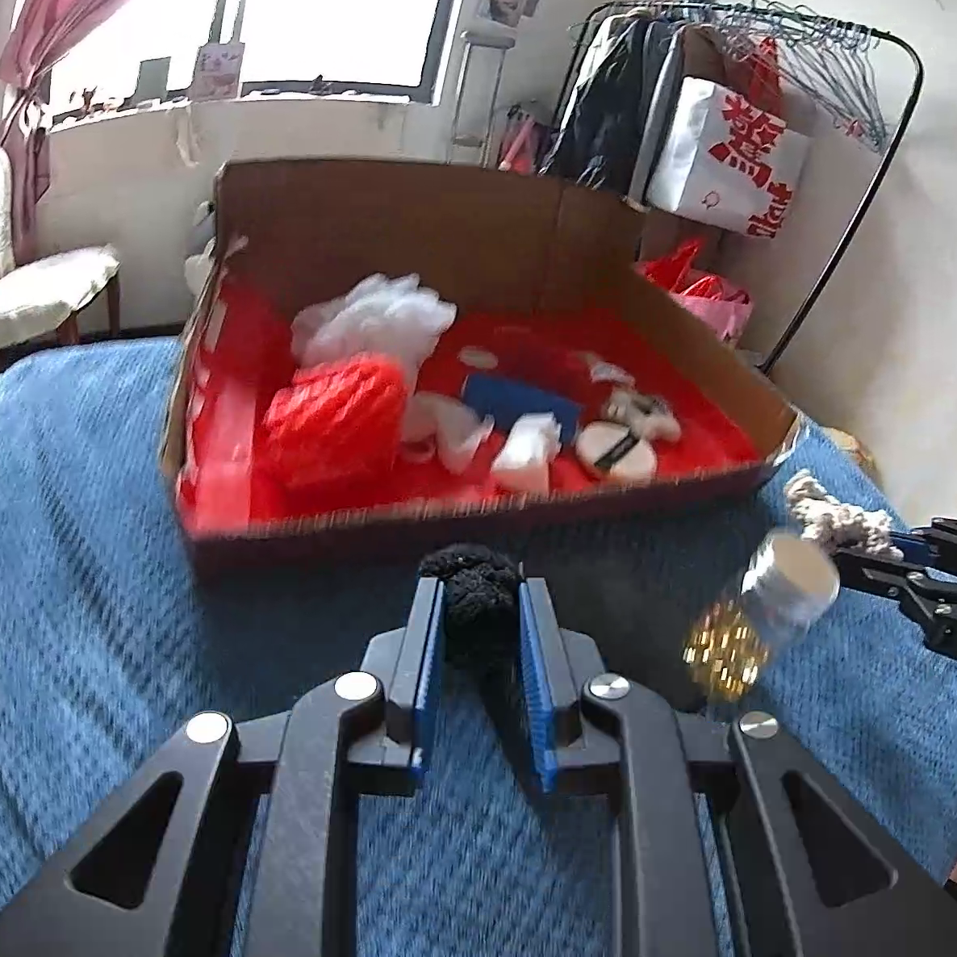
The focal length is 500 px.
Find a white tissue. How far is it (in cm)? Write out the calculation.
Location: (521, 466)
Endpoints: (505, 445), (553, 458)
Apparent size = √((553 − 505)² + (458 − 445)²) = 50 px
Real size ≈ 2.7 cm
Distance from the camera = focal length × real size ÷ apparent size = 500 × 2.7 ÷ 50 = 27.0 cm
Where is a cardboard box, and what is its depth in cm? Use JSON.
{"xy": [302, 230], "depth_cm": 33.5}
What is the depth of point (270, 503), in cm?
22.1
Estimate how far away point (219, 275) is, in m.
0.288
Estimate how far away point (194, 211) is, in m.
1.370
